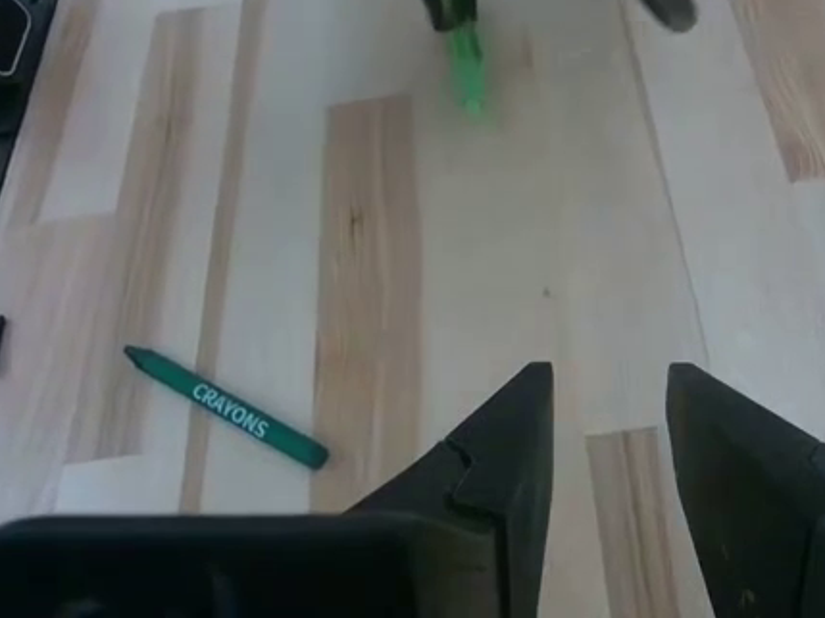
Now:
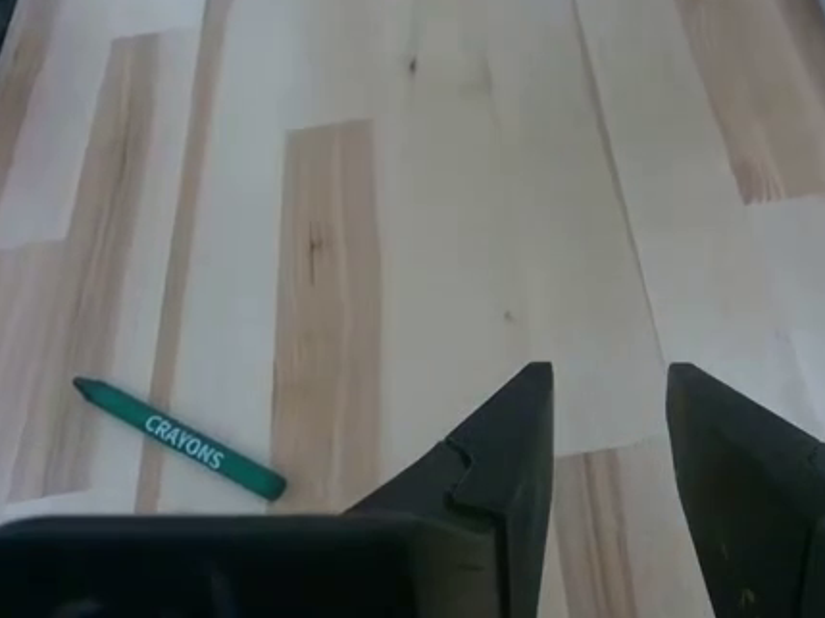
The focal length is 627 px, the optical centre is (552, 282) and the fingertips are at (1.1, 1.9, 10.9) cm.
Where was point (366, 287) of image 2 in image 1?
[406, 261]
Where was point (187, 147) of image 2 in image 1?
[230, 121]
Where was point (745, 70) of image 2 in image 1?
[792, 44]
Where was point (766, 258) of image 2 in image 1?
[811, 238]
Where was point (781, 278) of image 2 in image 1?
out of view
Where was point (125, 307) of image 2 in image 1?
[172, 278]
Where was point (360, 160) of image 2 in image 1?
[400, 135]
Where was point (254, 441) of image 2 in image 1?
[297, 410]
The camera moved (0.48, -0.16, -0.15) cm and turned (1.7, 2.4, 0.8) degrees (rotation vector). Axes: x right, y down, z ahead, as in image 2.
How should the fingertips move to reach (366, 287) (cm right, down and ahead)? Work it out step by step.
In image 1: (406, 261)
Lens distortion: small
Without the rotation = (406, 261) rotated by (-1.7, -2.4, -0.8) degrees = (378, 282)
Parallax in x = 378 − 366 = 12 px
Pixels from centre = 378 − 552 = -174 px
Depth = (focal length × move right − pixels from centre × move ahead) ÷ parallax = (627 × 0.48 − (-174) × (-0.15)) ÷ 12 = (300.96 − 26.1) ÷ 12 = 274.86 ÷ 12 = 22.9 cm
Right of the camera = (x − centre x) × depth ÷ focal length = (366 − 552) × 22.9 ÷ 627 = -6.8 cm
Down from the camera = (y − centre y) × depth ÷ focal length = (287 − 282) × 22.9 ÷ 627 = 0.2 cm
From the fingertips = (right, down, depth) − fingertips = (-6.8, 0.2, 22.9) − (1.1, 1.9, 10.9) = (-7.9, -1.7, 12.0) cm
Between the fingers? no
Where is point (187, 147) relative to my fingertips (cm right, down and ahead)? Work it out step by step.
In image 1: (230, 121)
Lens distortion: small
Without the rotation = (230, 121) rotated by (-1.7, -2.4, -0.8) degrees = (196, 142)
Parallax in x = 196 − 187 = 9 px, too small to triangulate
Depth ≈ 26.4 cm
Right of the camera = (x − centre x) × depth ÷ focal length = (187 − 552) × 26.4 ÷ 627 = -15.4 cm
Down from the camera = (y − centre y) × depth ÷ focal length = (147 − 282) × 26.4 ÷ 627 = -5.7 cm
From the fingertips = (right, down, depth) − fingertips = (-15.4, -5.7, 26.4) − (1.1, 1.9, 10.9) = (-16.5, -7.6, 15.5) cm
Between the fingers? no
